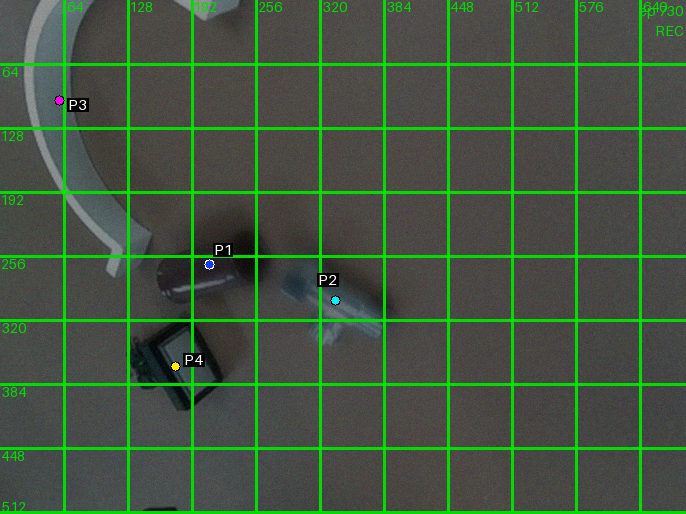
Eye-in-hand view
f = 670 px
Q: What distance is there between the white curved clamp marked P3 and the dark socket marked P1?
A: Roughly 126 millimeters in a straight line.
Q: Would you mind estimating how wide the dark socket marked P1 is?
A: I'd estimate 27 millimeters.
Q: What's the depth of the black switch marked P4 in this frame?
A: It's about 408 millimeters away.
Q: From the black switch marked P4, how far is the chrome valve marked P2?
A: Somewhere around 128 millimeters.
